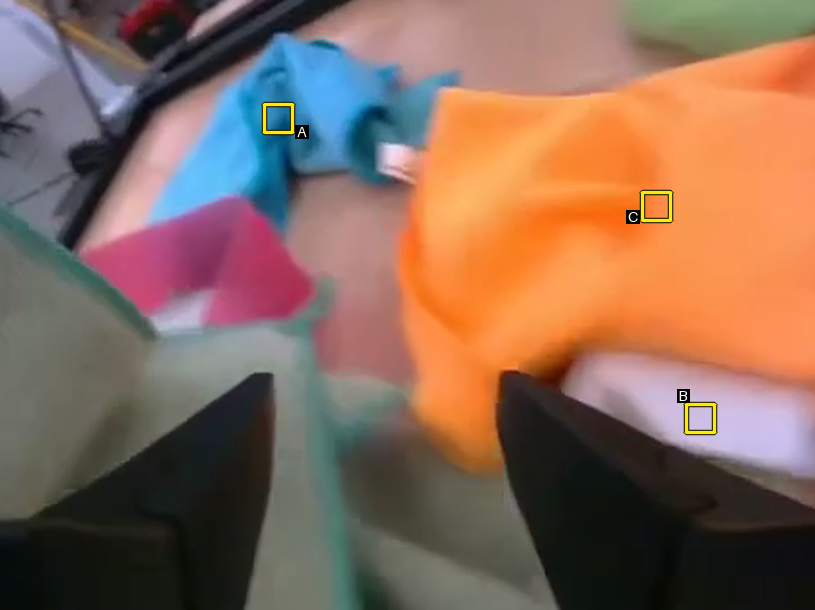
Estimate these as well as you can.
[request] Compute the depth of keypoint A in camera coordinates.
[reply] 360 mm
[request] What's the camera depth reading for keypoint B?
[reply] 140 mm
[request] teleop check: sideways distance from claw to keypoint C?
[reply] Right: 80 mm
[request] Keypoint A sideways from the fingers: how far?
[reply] Left: 47 mm
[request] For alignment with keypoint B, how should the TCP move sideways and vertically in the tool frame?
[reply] Right: 78 mm and down: 19 mm
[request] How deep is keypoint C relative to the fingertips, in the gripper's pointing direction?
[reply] 67 mm
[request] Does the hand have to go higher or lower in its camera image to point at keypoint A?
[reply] Up
